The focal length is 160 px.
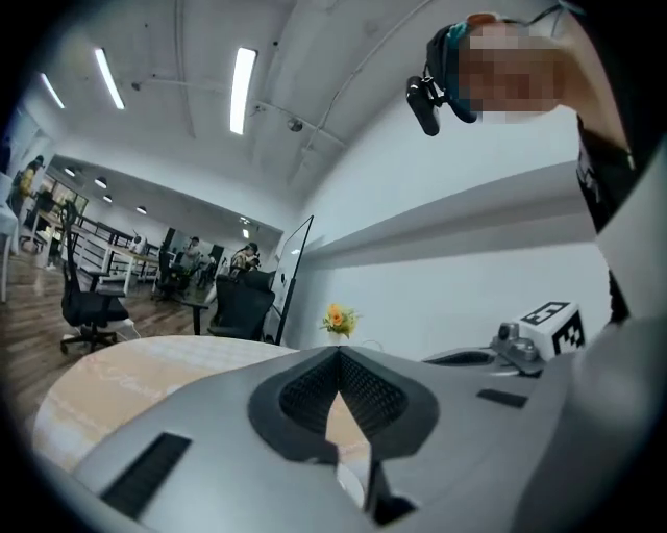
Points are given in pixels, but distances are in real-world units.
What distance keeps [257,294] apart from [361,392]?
1.331m

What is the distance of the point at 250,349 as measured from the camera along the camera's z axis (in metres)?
0.635

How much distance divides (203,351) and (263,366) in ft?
2.251

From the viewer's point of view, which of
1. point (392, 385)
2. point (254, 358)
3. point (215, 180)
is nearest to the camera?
point (392, 385)

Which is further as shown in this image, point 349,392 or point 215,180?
point 215,180

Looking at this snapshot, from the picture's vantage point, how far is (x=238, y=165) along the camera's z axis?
2264 millimetres

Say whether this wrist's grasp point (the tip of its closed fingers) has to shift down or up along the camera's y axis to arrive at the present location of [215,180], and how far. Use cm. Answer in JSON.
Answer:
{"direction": "up", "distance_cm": 159.1}

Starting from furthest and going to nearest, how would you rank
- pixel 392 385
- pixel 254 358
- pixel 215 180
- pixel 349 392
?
pixel 215 180 → pixel 254 358 → pixel 349 392 → pixel 392 385

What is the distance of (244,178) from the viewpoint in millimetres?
2378

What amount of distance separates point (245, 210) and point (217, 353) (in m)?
2.674

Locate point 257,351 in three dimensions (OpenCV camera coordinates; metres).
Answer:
(-0.364, 0.388, 0.635)

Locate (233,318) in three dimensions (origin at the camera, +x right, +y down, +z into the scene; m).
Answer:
(-0.855, 0.419, 1.146)

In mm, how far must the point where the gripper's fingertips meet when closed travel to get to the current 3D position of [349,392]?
37

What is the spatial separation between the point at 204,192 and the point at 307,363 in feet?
10.878

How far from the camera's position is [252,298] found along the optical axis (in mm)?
1204

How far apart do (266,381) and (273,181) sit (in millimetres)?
3272

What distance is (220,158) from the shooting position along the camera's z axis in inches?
81.43

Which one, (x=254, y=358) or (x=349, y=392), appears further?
(x=254, y=358)

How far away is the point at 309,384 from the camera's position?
0.070 meters

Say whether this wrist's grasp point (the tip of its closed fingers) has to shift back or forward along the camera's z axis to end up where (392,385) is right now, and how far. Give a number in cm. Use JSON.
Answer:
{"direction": "back", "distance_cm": 5.4}

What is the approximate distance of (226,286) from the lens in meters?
1.343

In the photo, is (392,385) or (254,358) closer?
(392,385)

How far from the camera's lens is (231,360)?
48.0cm

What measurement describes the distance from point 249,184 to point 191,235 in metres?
1.716

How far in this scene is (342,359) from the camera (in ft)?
0.314

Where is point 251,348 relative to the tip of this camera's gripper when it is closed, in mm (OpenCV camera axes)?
(-414, 333, 544)

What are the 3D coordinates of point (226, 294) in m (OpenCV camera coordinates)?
(-1.055, 0.252, 1.324)
